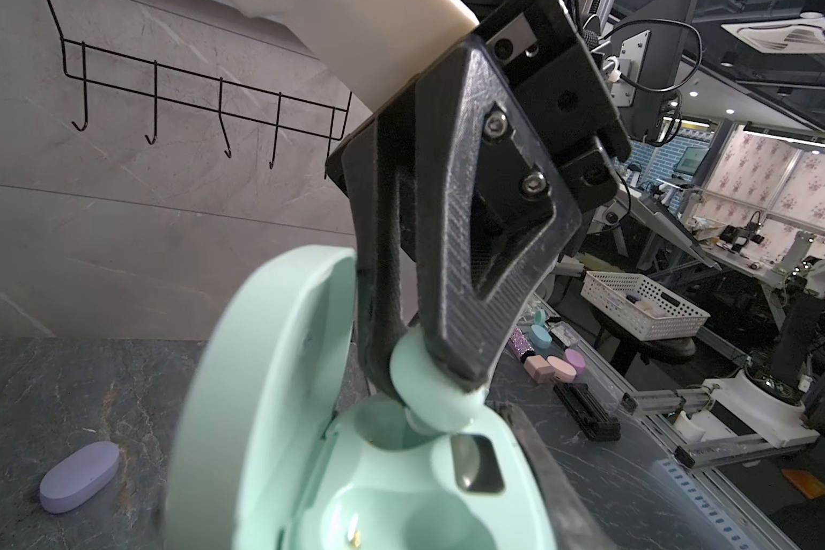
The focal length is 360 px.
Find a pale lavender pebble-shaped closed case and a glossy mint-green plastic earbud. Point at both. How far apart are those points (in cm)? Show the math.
Pale lavender pebble-shaped closed case: pixel (79, 475), depth ≈ 34.5 cm
Glossy mint-green plastic earbud: pixel (431, 389), depth ≈ 6.8 cm
Offset in the image plane ≈ 38.4 cm
Depth offset = 34.5 − 6.8 = 27.7 cm
Distance = √(offset in the image plane² + depth offset²) = √(38.4² + 27.7²) = 47.3 cm
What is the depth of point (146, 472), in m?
0.39
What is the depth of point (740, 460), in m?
0.66
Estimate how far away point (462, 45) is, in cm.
10.0
